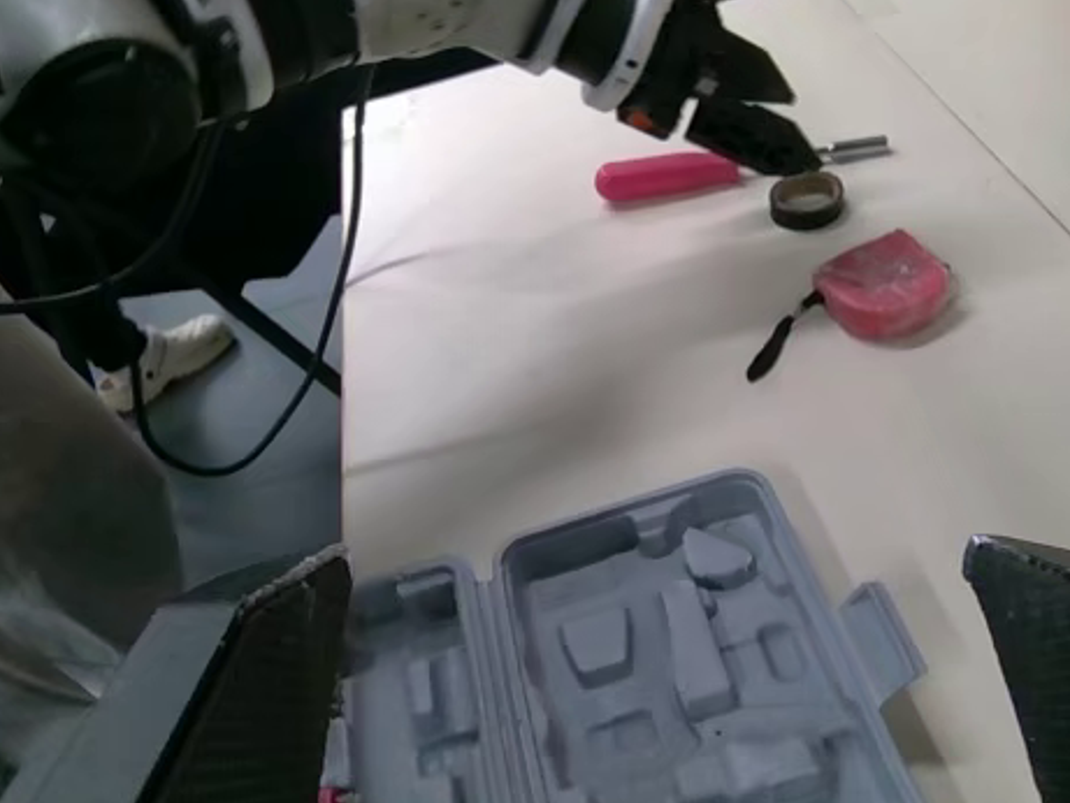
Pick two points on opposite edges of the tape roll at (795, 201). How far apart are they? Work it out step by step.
True size ≈ 4.1 cm
Edge pixels: (769, 201), (843, 201)
Apparent size = 843 − 769 = 74 px
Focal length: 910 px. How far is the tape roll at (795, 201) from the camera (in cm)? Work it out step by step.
Depth = focal length × true size / apparent size = 910 × 4.1 / 74 = 50.4 cm
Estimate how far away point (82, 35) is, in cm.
27.8
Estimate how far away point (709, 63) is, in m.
0.43
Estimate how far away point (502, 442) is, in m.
0.46
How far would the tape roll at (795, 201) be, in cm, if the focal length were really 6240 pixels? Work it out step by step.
Depth = focal length × true size / apparent size = 6240 × 4.1 / 74 = 345.7 cm
